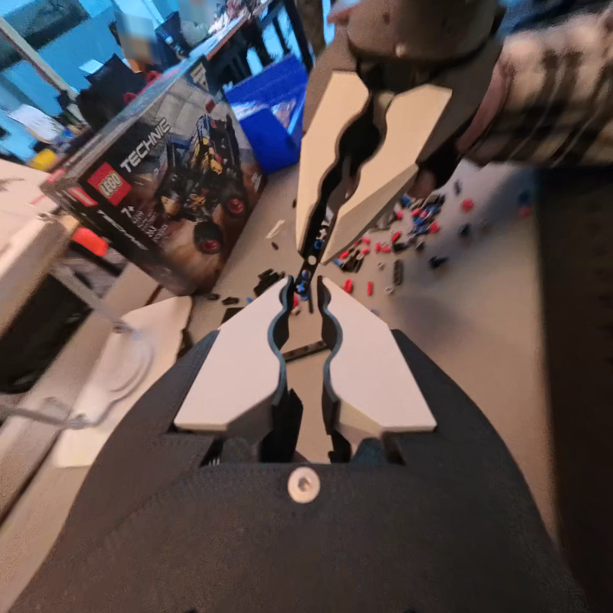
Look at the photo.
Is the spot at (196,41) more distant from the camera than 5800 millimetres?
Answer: no
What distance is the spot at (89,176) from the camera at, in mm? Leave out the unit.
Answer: 240
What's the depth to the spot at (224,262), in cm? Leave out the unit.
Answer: 40.1
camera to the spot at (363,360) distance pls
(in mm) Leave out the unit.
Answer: 82
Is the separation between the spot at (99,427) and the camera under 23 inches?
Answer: yes
